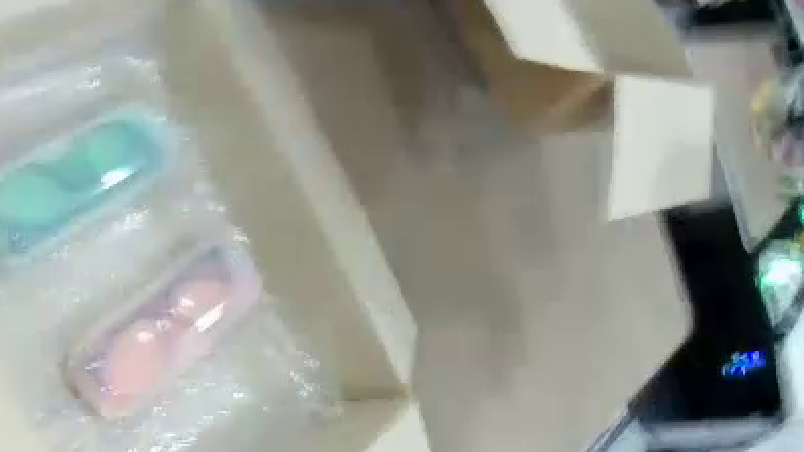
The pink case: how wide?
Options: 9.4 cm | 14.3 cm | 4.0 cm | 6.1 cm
6.1 cm
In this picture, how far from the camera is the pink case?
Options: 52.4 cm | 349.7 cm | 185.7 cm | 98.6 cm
52.4 cm
